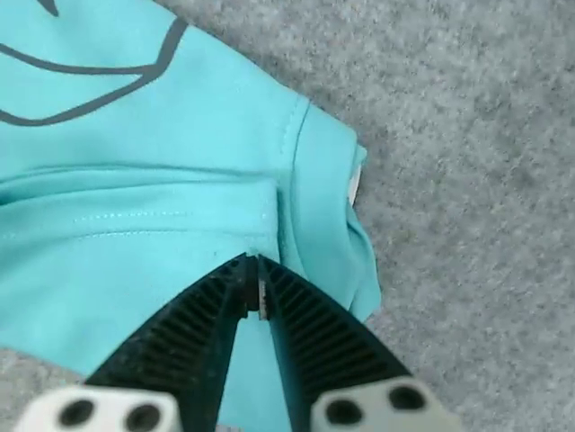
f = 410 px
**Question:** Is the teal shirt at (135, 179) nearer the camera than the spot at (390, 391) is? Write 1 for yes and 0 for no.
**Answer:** 0

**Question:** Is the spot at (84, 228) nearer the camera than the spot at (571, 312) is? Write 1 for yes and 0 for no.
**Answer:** 1

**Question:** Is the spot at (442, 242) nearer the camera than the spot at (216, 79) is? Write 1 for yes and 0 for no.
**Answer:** 0

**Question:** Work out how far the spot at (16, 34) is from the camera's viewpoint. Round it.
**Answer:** 0.13 meters.

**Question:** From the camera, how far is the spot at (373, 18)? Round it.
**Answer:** 0.15 meters.

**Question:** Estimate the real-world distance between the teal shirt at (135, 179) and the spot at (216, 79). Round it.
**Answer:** 0.04 meters.

